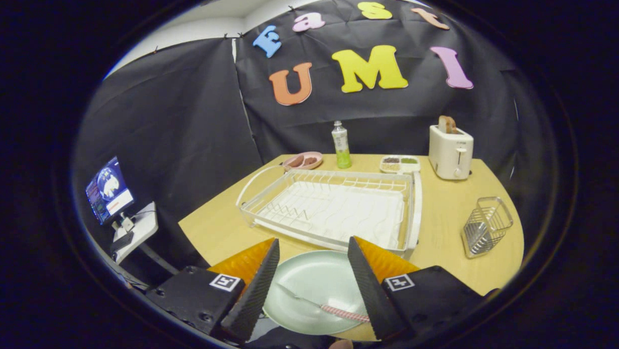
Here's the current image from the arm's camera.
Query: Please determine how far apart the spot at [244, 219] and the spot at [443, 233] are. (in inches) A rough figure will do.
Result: 19 inches.
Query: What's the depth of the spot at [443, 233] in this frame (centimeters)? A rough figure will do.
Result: 23 centimeters.
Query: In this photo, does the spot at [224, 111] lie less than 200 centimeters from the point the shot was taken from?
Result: Yes.
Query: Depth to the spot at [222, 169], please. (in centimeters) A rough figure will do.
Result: 92 centimeters.
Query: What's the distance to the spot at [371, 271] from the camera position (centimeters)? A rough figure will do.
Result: 8 centimeters.
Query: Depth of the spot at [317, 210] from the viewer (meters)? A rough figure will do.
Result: 0.40 meters.
